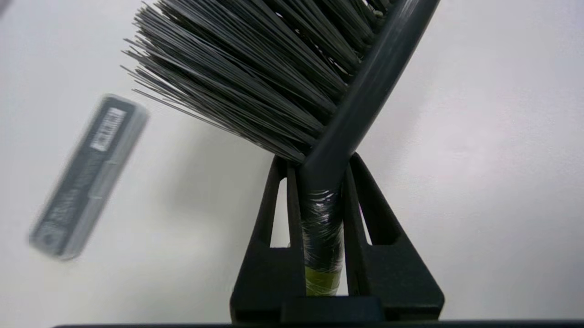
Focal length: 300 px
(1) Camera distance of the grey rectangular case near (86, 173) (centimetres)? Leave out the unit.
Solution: 22.6
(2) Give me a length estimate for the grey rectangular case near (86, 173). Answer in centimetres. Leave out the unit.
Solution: 12.9
